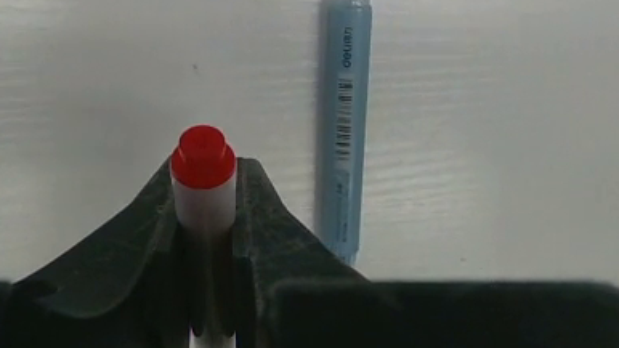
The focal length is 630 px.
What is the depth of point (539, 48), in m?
0.195
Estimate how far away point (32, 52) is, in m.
0.168
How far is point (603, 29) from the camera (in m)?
0.197
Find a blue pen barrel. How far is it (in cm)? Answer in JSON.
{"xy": [348, 4], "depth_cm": 17.5}
